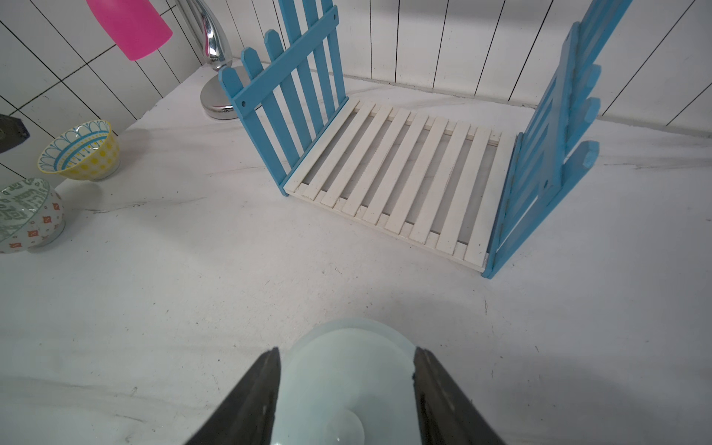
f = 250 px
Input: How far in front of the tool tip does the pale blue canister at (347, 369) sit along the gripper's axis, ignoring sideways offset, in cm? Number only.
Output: 3.1
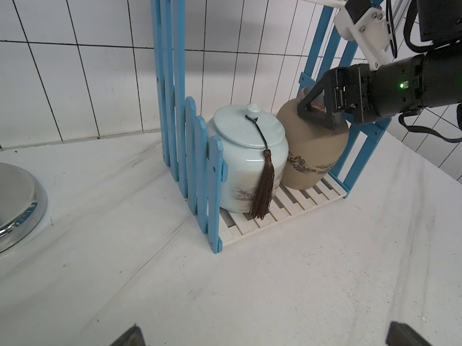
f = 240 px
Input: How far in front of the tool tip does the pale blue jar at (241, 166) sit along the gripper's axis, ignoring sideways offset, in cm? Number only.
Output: 22.1
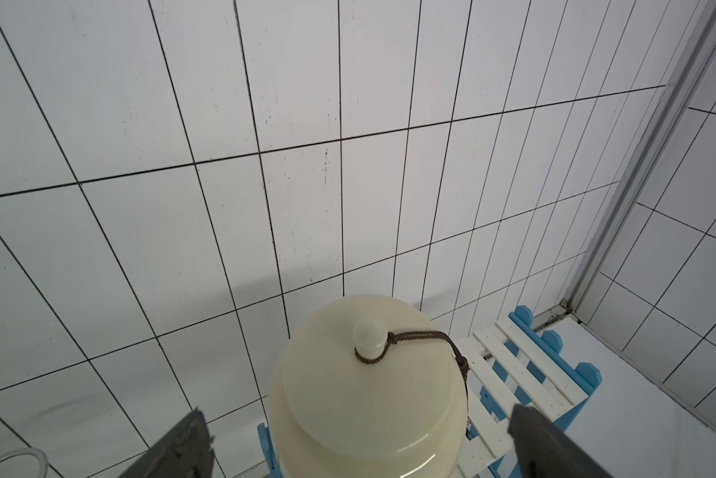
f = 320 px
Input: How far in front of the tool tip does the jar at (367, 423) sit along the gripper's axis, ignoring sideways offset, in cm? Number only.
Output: 4.1
